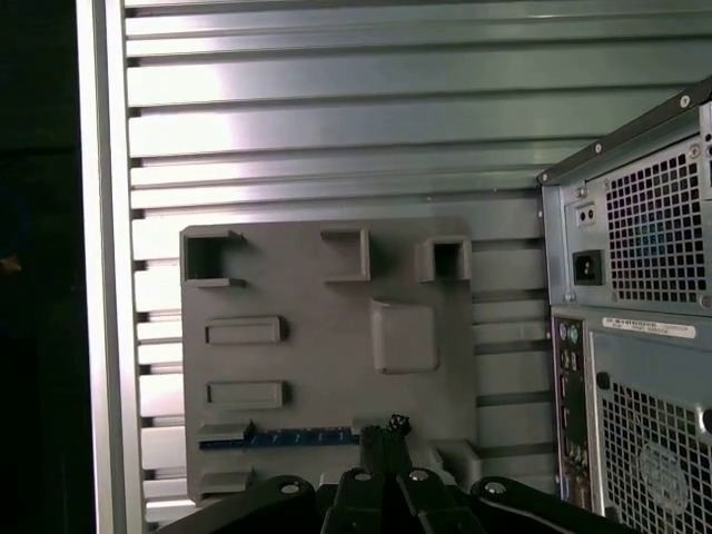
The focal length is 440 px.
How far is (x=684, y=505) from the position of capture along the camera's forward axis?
20.7 cm

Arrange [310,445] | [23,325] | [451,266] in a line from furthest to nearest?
[23,325] → [451,266] → [310,445]

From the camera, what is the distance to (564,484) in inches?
12.40

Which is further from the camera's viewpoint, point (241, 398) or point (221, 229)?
point (241, 398)

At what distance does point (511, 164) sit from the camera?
343 mm

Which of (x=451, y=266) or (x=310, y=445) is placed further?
(x=451, y=266)

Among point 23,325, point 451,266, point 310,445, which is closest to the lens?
point 310,445

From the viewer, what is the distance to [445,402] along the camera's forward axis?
1.082ft

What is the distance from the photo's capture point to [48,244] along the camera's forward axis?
3.674 ft

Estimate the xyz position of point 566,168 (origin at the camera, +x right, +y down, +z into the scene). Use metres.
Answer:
(0.143, -0.071, 0.296)

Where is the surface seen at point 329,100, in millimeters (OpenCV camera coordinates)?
(-19, -134, 342)

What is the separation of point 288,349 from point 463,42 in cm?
27.4

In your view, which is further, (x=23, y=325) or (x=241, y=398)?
(x=23, y=325)

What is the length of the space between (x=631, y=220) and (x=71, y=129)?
4.287 feet

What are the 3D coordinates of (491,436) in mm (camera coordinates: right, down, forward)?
(105, 126, 337)

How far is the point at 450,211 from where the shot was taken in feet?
1.117

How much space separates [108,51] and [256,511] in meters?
0.371

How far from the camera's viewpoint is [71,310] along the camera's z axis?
111.4 centimetres

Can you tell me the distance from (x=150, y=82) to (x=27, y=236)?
40.91 inches

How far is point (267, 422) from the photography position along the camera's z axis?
1.066 ft

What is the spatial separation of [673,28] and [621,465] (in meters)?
0.338

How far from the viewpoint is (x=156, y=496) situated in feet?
1.080

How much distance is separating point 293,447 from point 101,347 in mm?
163
